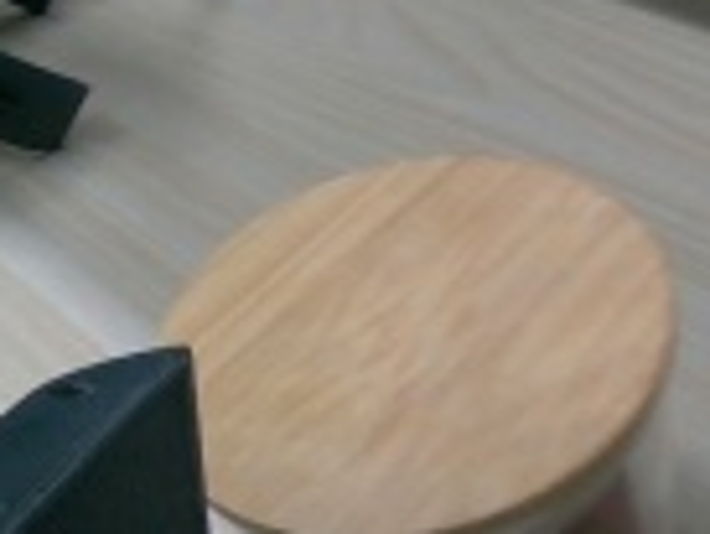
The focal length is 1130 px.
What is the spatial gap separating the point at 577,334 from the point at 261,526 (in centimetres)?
4.3

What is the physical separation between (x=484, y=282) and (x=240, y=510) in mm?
42

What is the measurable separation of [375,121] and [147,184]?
6.6 centimetres

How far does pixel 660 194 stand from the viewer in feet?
0.938

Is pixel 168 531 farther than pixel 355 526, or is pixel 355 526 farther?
pixel 355 526

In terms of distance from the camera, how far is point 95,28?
414 millimetres

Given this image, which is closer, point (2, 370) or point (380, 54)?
point (2, 370)

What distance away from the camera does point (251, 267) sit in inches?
6.26

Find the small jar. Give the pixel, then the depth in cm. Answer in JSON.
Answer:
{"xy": [443, 484], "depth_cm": 12.4}

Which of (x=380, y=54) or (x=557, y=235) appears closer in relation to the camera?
(x=557, y=235)

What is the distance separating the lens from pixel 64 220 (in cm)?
33.2

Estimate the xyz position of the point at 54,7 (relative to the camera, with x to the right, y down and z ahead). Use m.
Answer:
(-0.102, -0.091, 0.430)

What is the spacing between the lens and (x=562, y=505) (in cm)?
12.3

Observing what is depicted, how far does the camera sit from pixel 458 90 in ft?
1.117

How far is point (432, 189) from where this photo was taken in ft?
0.537

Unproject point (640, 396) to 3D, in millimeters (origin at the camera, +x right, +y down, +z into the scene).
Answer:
(33, 15, 127)

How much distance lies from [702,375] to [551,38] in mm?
149

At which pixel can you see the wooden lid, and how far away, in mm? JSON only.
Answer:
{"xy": [422, 344], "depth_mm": 141}

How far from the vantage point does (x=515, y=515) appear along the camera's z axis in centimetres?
12.1
